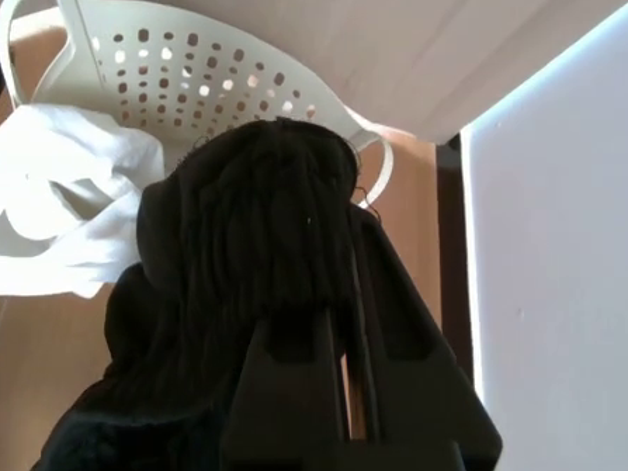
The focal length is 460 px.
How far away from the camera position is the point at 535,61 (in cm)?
88.7

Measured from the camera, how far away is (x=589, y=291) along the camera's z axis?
2.399 ft

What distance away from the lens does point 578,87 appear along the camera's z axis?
0.833m

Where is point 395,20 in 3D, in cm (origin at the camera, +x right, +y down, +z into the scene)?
(14.7, -38.9, 83.7)

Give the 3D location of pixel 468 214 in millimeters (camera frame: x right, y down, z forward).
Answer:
(346, -47, 1042)

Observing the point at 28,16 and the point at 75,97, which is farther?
the point at 28,16

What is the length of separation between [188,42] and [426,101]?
56.2 centimetres

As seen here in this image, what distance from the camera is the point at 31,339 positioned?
2.305ft

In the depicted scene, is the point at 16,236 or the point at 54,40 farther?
the point at 54,40

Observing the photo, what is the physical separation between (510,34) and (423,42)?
152 millimetres

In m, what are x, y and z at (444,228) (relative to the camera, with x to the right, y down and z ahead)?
(0.311, -0.016, 1.107)

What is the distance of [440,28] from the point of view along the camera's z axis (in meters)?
0.844

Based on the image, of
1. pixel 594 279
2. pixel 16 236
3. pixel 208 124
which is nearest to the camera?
pixel 16 236

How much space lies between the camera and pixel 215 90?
769mm

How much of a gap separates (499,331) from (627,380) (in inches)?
9.92

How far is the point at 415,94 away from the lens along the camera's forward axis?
101.8 cm

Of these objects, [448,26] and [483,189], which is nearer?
[448,26]

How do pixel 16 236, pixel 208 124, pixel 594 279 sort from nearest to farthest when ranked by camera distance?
pixel 16 236 < pixel 594 279 < pixel 208 124

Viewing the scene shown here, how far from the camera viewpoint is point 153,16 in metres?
0.625

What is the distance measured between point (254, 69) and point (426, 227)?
0.582 m

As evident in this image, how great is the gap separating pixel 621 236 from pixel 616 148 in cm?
14.7

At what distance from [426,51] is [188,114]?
0.470m

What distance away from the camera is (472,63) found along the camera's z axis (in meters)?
0.916
